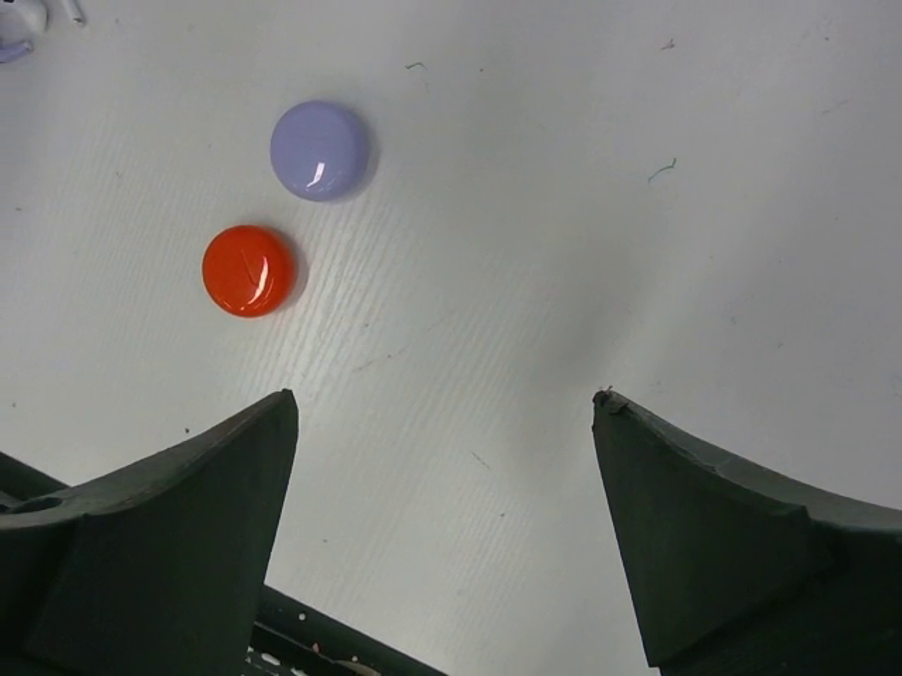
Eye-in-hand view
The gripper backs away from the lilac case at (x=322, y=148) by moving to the right.
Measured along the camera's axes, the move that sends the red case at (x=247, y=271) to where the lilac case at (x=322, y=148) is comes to 0.04m right, 0.06m up and 0.01m back.
